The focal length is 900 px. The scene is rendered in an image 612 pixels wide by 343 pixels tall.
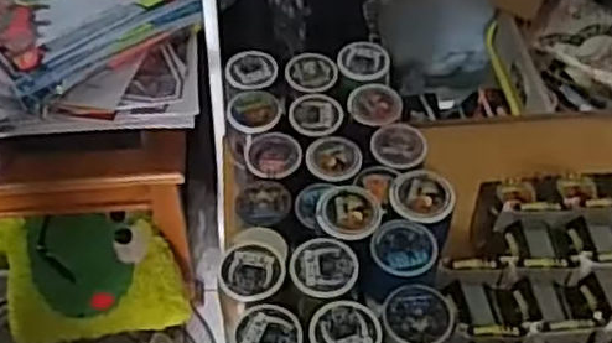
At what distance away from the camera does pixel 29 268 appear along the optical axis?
4.910ft

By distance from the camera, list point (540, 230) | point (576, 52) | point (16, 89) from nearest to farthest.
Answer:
point (540, 230), point (16, 89), point (576, 52)

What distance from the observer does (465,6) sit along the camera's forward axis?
196.4 cm

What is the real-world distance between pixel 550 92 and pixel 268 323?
1.193m

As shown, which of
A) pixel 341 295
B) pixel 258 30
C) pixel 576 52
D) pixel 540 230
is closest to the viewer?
pixel 341 295

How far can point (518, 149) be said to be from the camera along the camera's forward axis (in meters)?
1.057

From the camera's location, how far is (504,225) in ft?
2.867

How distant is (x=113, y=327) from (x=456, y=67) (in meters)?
0.983

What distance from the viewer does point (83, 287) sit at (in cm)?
151.7

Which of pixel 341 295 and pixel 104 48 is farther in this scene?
pixel 104 48

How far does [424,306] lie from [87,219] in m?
0.927

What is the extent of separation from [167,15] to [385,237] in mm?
773

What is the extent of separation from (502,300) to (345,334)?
206mm

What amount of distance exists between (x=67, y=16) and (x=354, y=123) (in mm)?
614

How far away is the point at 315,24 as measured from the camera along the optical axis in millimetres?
1622

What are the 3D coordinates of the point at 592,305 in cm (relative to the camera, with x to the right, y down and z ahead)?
(25.9, 12.1, 82.7)

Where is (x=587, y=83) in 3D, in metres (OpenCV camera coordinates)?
(0.536, -0.168, 1.735)

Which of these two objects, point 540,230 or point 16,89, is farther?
point 16,89

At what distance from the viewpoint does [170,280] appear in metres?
1.583

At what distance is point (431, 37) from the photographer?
2007 millimetres

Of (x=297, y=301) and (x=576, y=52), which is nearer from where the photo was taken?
(x=297, y=301)

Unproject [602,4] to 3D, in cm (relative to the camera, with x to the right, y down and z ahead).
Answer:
(59.5, -33.6, 182.8)

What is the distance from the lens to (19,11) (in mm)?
1336
